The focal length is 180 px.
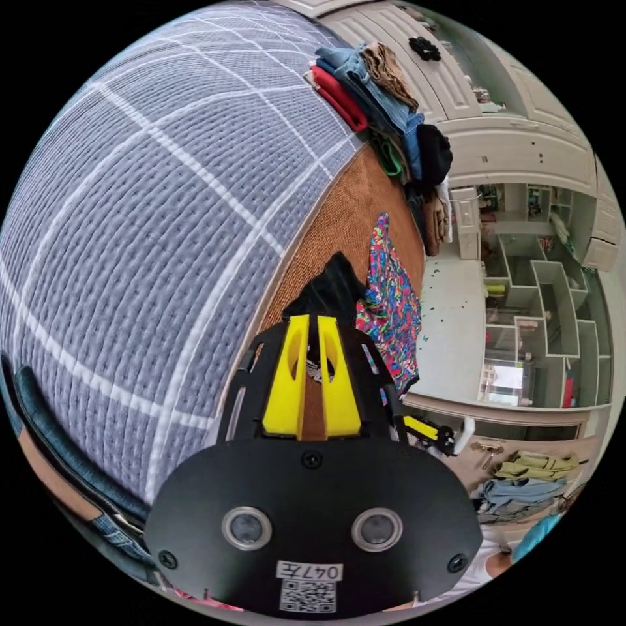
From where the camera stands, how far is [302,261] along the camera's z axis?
0.359 meters

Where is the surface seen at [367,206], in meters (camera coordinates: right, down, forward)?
(0.192, -0.408, 0.581)

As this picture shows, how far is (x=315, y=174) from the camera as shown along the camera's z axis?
380mm

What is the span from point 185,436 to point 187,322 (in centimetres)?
16.7

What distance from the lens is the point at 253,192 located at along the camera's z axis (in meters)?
0.268

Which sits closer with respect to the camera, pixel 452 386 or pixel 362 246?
pixel 362 246

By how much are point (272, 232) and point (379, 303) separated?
354mm

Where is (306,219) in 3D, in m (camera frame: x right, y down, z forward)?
(-0.017, -0.211, 0.358)

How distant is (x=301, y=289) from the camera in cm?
36.6

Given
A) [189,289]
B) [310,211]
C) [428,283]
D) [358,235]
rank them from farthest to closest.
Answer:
1. [428,283]
2. [358,235]
3. [310,211]
4. [189,289]

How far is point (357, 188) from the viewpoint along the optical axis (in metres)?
0.536

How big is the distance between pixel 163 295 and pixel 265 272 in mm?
163

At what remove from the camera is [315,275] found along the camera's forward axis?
39.0cm

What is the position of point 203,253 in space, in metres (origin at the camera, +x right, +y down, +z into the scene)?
(-0.156, -0.091, 0.221)

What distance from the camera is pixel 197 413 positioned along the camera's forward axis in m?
0.212

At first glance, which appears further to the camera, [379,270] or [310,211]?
[379,270]

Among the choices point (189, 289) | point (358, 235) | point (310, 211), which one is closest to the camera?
point (189, 289)

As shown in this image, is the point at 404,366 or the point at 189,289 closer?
the point at 189,289

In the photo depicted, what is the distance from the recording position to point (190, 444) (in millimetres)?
195

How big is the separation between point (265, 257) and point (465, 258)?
3.215m

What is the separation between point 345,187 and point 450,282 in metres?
2.668

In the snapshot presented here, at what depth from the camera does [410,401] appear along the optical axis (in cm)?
221.3

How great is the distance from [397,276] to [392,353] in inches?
13.84
